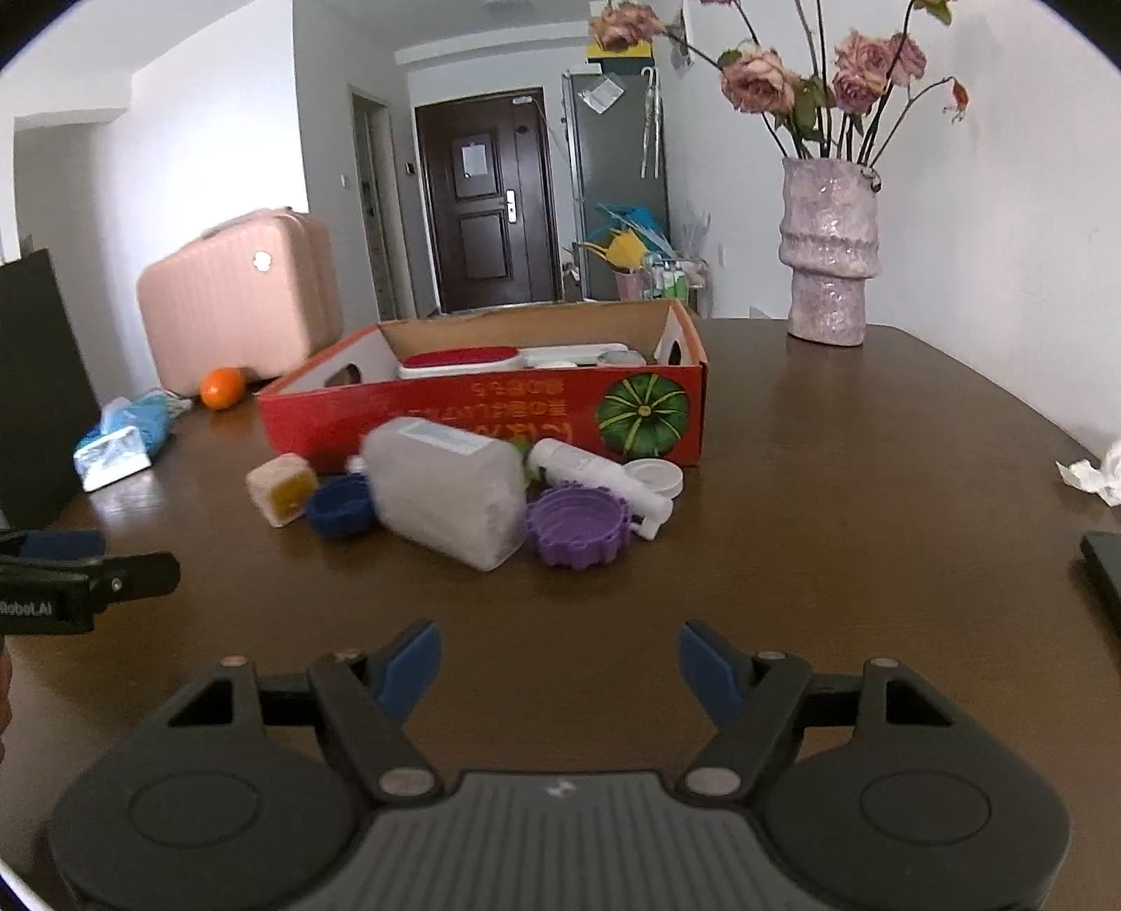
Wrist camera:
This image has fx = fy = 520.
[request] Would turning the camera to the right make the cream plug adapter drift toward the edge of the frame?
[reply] yes
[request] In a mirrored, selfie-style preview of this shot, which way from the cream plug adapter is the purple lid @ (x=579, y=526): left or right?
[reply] left
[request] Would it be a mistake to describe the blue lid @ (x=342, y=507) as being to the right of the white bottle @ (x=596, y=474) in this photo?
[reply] yes
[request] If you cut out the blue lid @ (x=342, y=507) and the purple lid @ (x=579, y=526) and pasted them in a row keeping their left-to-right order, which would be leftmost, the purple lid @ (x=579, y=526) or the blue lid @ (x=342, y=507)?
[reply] the blue lid
